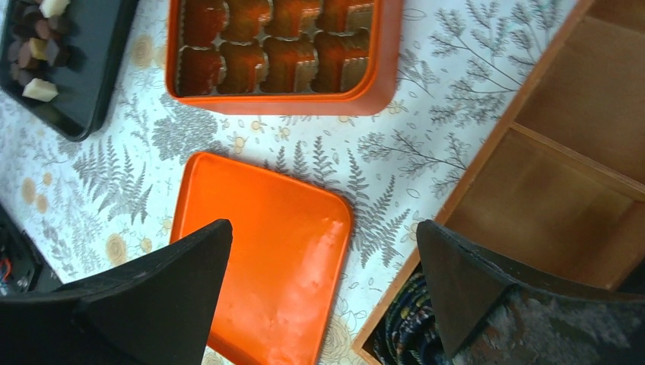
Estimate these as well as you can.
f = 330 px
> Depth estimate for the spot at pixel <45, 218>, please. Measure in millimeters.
Approx. 467 mm
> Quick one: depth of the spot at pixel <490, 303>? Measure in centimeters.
Approx. 8.3 cm
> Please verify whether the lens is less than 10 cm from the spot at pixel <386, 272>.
No
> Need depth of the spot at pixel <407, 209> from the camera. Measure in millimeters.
Approx. 252 mm
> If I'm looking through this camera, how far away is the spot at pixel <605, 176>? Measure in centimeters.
Approx. 17.0 cm
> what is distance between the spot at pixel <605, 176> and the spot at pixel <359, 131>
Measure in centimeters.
Approx. 15.8 cm
